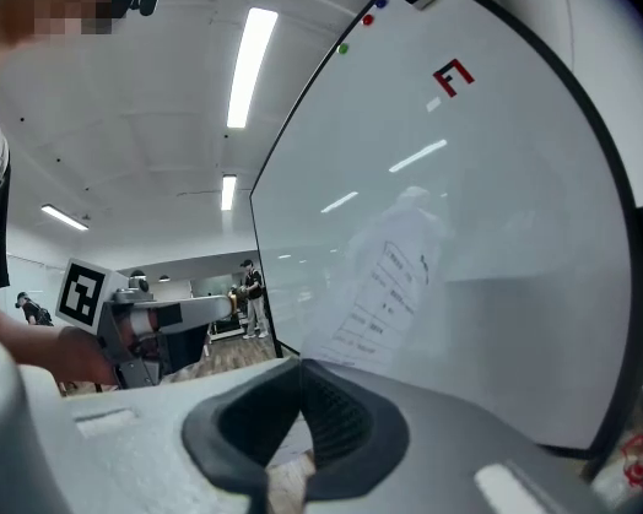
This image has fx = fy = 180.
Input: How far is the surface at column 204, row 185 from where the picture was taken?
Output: 141.3 inches
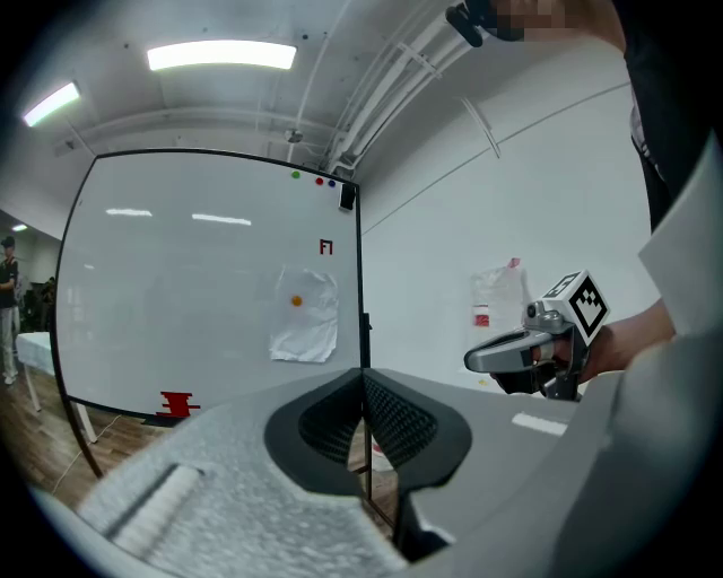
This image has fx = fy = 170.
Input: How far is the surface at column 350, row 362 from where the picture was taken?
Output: 23.8 inches
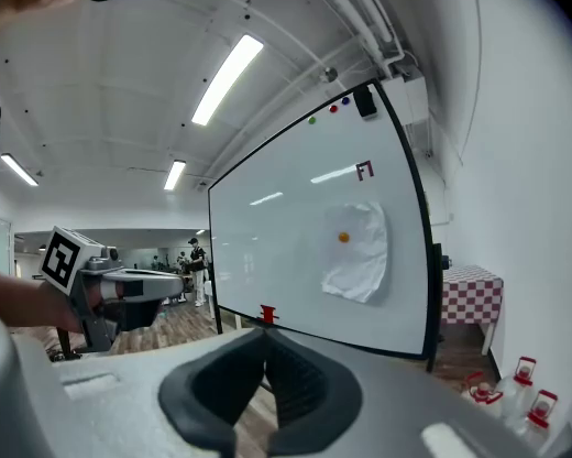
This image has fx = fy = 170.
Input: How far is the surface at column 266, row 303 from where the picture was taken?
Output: 29.5 inches
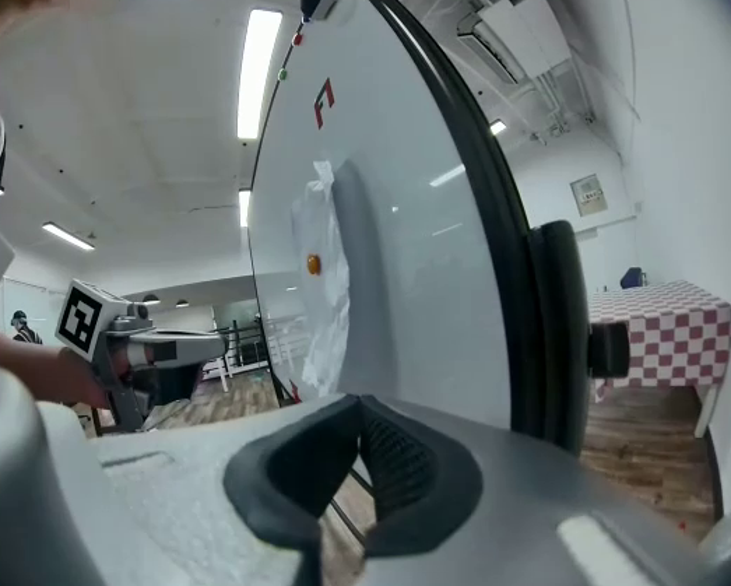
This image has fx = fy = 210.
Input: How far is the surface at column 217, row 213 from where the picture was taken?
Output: 148.5 inches
